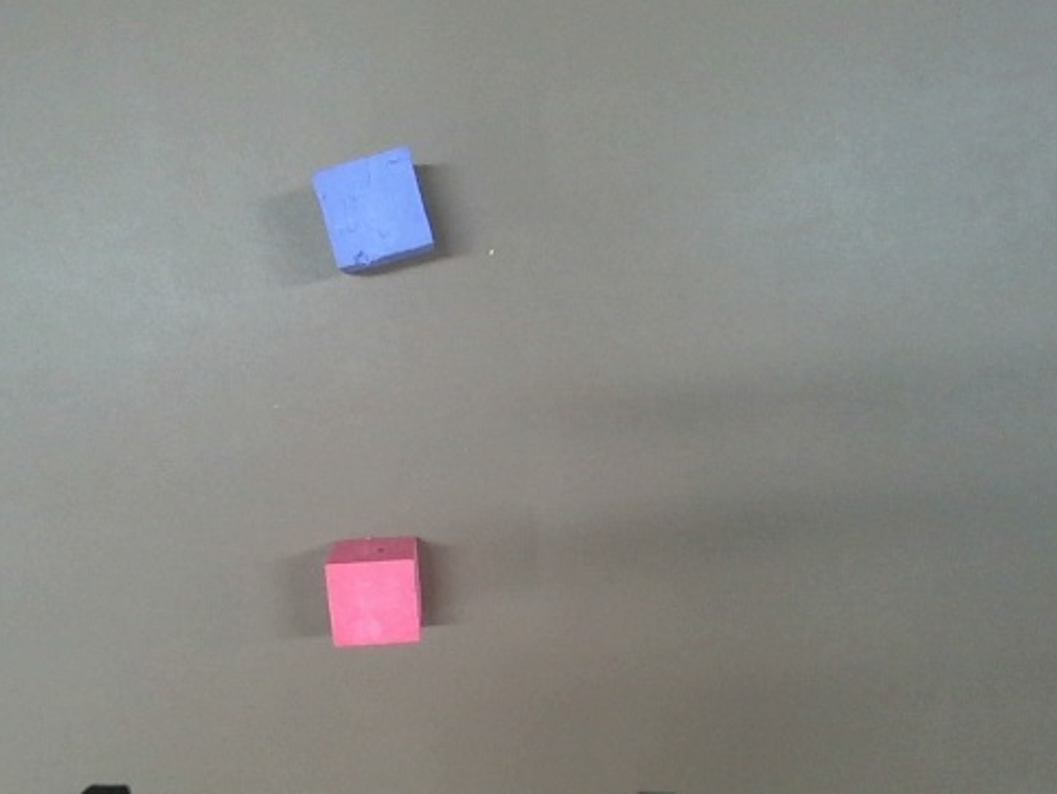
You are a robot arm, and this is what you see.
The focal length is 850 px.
Q: The block located at (371, 198) width?
A: 6.2 centimeters
Q: Measure the width of the red-pink cube from the image.
A: 6.1 centimeters
Q: I want to know how far the red-pink cube is from the camera.
A: 57.1 centimeters
